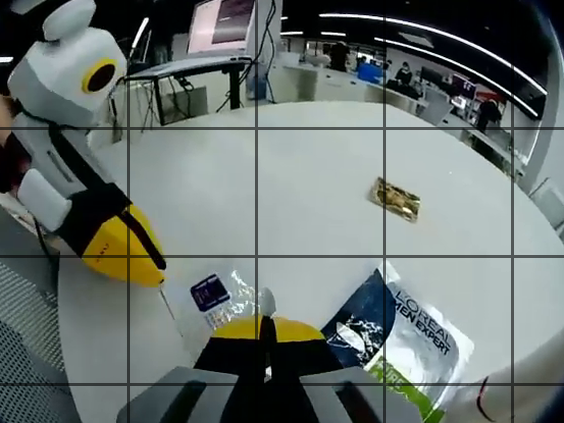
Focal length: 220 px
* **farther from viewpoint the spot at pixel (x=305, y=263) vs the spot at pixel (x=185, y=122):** The spot at pixel (x=185, y=122)
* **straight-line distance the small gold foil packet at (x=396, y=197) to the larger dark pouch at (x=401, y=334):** 171 mm
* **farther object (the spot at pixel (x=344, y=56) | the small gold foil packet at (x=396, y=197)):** The spot at pixel (x=344, y=56)
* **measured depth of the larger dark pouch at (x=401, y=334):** 109 mm
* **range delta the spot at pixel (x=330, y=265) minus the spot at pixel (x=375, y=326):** 42 mm
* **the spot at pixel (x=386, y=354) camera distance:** 100 mm
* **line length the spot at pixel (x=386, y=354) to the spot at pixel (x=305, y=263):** 88 mm
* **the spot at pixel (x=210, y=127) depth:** 367 mm
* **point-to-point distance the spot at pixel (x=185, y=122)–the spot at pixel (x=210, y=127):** 81 mm
